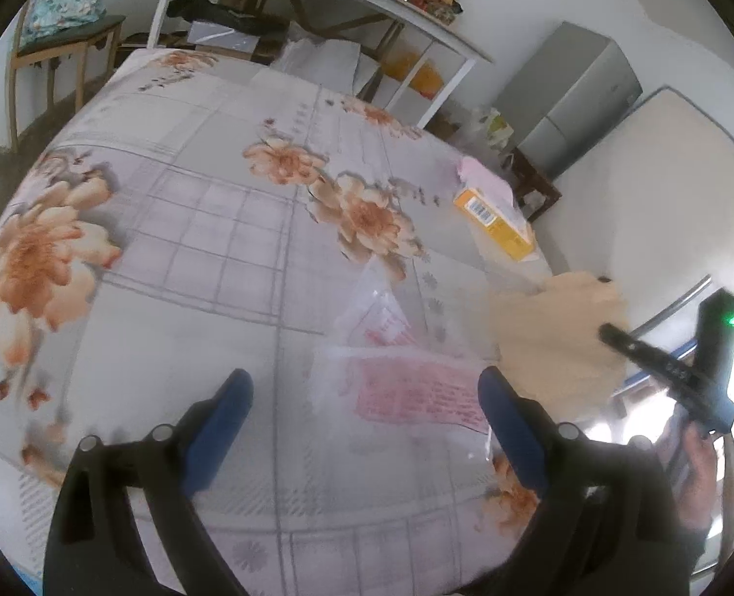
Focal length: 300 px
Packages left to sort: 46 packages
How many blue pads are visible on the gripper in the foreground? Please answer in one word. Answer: Two
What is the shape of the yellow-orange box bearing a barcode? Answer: The box is rectangular.
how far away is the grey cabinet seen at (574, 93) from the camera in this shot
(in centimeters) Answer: 139.6 centimetres.
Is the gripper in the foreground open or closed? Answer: The gripper is open.
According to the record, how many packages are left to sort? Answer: 46 packages
